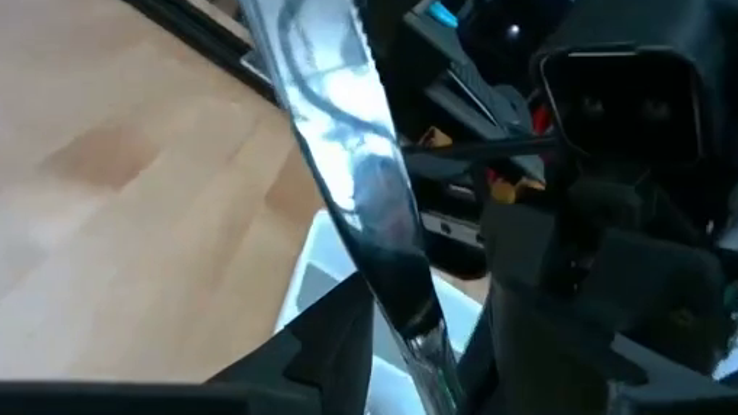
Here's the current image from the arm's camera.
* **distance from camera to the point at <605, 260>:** 13cm
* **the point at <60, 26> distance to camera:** 43cm
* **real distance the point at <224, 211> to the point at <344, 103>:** 33cm
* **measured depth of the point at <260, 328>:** 33cm
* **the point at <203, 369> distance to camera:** 28cm
